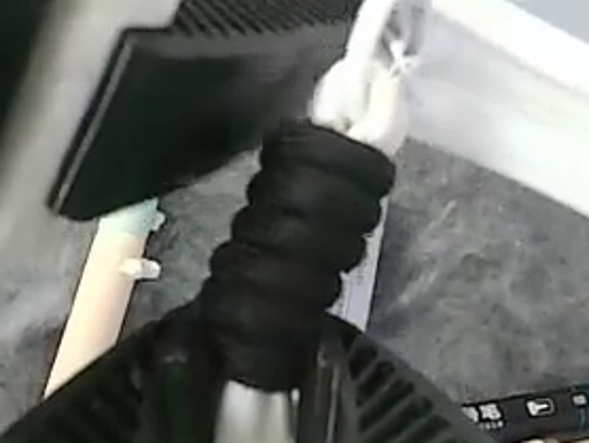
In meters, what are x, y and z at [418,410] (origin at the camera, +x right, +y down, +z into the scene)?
(0.014, 0.022, 0.110)

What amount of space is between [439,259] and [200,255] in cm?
5.9

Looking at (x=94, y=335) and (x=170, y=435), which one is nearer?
(x=170, y=435)

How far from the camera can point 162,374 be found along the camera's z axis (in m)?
0.117

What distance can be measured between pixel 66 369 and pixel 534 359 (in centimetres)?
11.1

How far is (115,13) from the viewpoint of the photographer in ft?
0.278

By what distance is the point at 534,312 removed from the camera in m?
0.234

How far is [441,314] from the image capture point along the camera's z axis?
0.766ft

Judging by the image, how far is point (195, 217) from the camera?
240 millimetres

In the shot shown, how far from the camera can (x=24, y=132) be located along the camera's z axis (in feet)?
0.290

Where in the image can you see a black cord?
(293, 217)

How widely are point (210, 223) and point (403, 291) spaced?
5.1 cm

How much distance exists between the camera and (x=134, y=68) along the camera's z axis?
0.089 m

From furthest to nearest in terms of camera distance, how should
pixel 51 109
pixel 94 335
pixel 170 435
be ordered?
pixel 94 335, pixel 170 435, pixel 51 109

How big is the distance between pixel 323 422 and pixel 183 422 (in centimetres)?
1.7

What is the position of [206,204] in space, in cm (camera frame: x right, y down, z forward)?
(-2.2, -0.4, 24.1)

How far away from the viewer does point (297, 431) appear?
122 millimetres

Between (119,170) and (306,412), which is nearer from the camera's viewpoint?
(119,170)
